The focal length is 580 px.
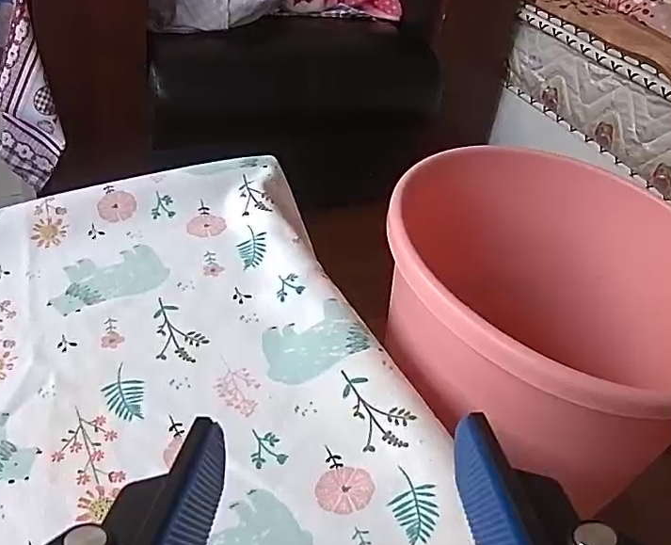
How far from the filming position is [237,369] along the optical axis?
0.26 m

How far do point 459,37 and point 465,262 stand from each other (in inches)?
32.05

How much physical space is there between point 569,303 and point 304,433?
0.28m

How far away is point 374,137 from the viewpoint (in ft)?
3.67

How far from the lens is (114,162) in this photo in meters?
0.92

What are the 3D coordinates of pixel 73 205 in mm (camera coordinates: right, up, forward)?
(-154, 40, 316)

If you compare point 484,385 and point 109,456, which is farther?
point 484,385

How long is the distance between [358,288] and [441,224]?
660mm

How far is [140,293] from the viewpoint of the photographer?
0.28 metres

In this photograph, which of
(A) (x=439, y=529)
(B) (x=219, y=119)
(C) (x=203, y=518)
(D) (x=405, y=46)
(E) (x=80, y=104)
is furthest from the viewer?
(D) (x=405, y=46)

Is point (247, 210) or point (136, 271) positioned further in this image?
point (247, 210)

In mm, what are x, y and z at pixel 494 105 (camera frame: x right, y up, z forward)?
(350, 369, 1213)

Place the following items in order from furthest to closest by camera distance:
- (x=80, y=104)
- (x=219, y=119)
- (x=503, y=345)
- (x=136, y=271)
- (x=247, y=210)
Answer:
(x=219, y=119) > (x=80, y=104) > (x=247, y=210) > (x=136, y=271) > (x=503, y=345)

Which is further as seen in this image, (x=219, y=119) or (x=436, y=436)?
(x=219, y=119)

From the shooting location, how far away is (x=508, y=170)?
380 millimetres

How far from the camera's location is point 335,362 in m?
0.26

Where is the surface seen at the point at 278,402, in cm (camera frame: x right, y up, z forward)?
(-2.5, -5.6, 24.5)

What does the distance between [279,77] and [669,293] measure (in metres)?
0.77

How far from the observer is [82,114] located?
2.780 ft

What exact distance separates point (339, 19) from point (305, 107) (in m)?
0.25

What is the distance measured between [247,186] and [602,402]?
23.6cm

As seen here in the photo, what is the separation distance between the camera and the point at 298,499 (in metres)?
0.21

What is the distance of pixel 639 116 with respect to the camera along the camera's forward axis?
0.90 metres
